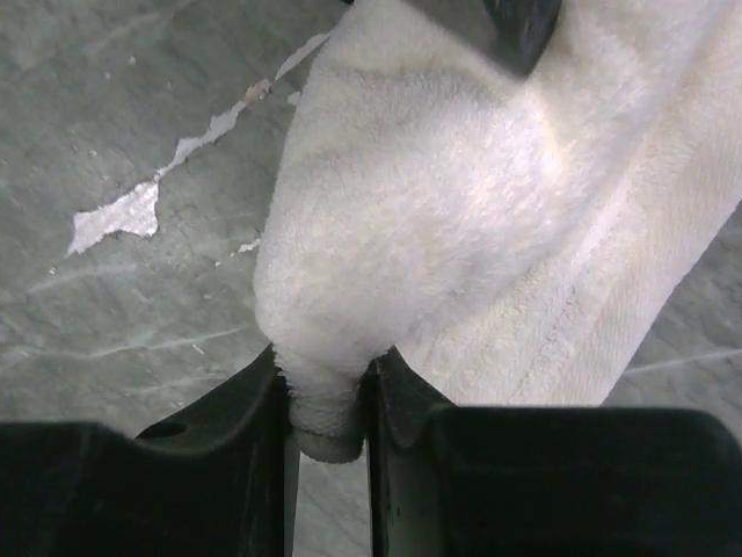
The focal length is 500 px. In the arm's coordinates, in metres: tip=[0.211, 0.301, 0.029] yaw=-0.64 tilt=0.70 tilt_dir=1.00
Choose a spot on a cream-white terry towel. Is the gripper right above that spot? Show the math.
Cream-white terry towel: pixel (468, 168)
Spot straight below the gripper: (337, 339)
Error right in the picture ≈ 0.032 m
Error up in the picture ≈ 0.047 m
Picture right, in the arm's axes = (cos(yaw), sin(yaw)) = (cos(-0.64), sin(-0.64)) = (0.802, -0.597)
Picture up, in the arm's axes = (-sin(yaw), cos(yaw)) = (0.597, 0.802)
Move = error right × picture right + error up × picture up = 0.032 × (0.802, -0.597) + 0.047 × (0.597, 0.802) = (0.054, 0.019) m
Target = tip + move = (0.211, 0.301) + (0.054, 0.019) = (0.265, 0.320) m
Length of the move = √(0.054² + 0.019²) = 0.057 m
Lined up (within 0.02 m)? 0.057 ≥ 0.02, so no
